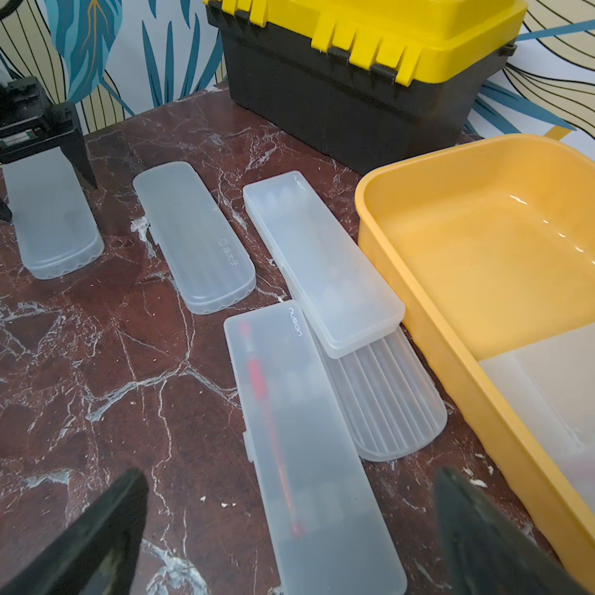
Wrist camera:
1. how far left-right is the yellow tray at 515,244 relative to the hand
right: 24.0 centimeters
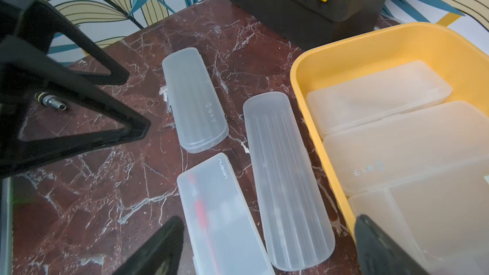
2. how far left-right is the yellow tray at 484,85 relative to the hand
right: 27.7 centimeters
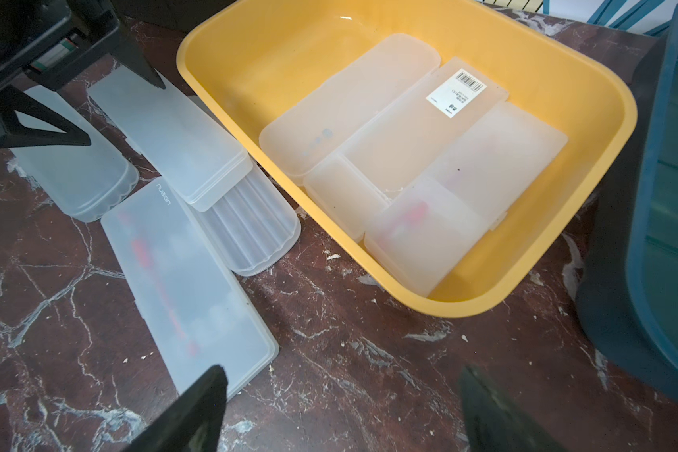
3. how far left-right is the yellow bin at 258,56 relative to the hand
left: 10.3 centimeters
